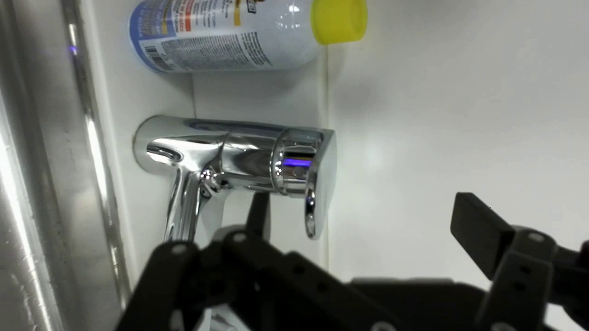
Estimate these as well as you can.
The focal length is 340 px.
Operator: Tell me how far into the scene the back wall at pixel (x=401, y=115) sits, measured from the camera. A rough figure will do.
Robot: approx. 0.28 m
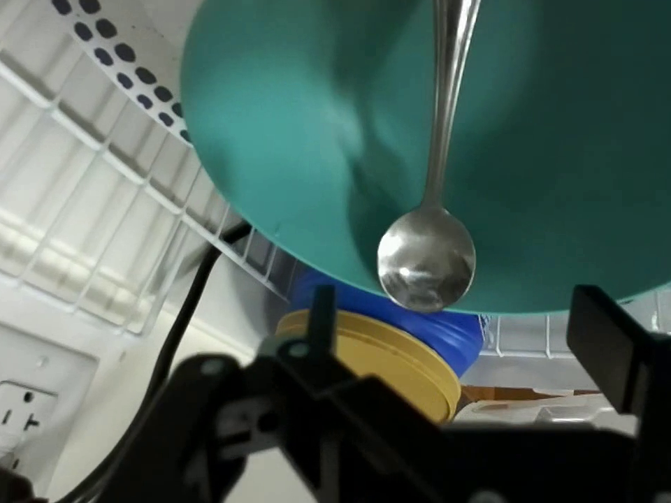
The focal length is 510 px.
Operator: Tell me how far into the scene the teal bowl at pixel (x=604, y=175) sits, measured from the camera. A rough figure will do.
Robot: approx. 0.19 m
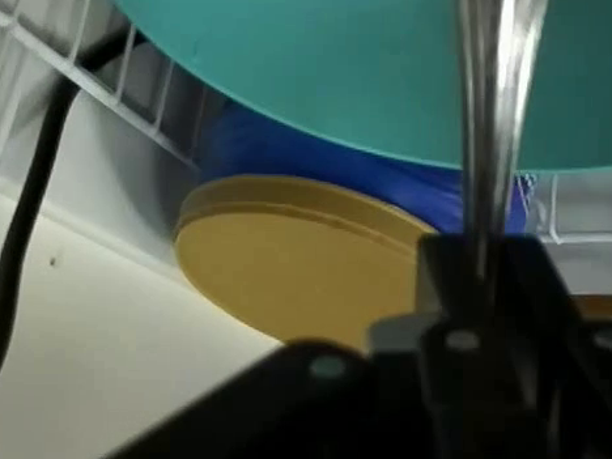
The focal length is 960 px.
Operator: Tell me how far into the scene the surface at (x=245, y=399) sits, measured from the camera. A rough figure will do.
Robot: approx. 0.11 m
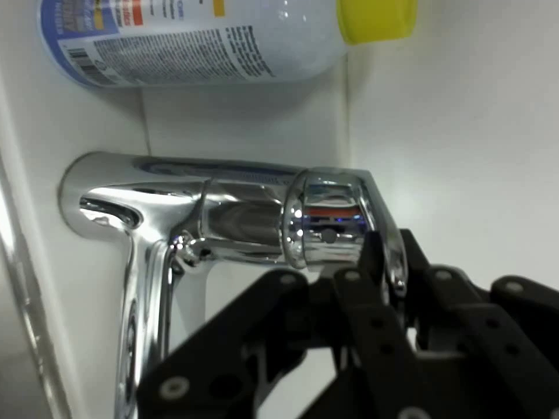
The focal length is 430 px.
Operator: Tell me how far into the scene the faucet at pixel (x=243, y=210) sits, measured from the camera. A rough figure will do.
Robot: approx. 0.21 m
